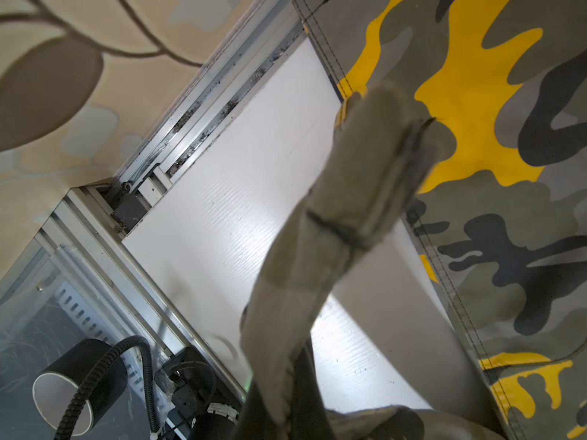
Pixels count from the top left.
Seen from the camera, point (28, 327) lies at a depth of 0.32 meters.
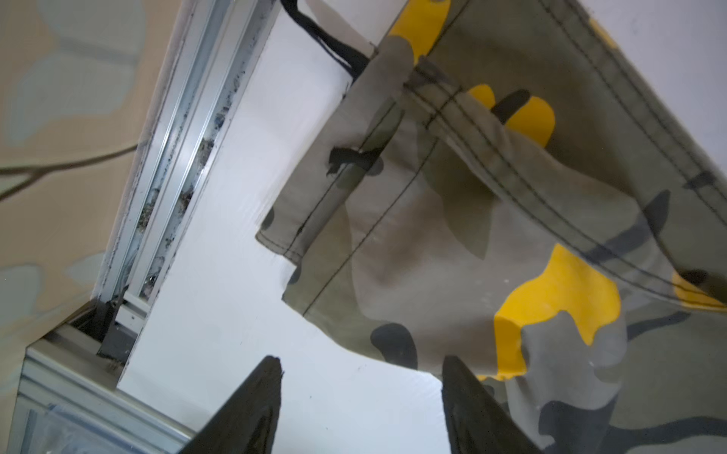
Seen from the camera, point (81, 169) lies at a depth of 0.17 meters.
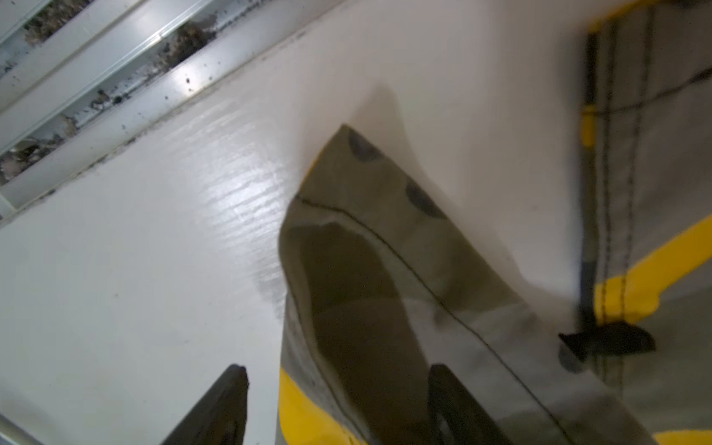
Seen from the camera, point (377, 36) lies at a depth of 0.07 meters.
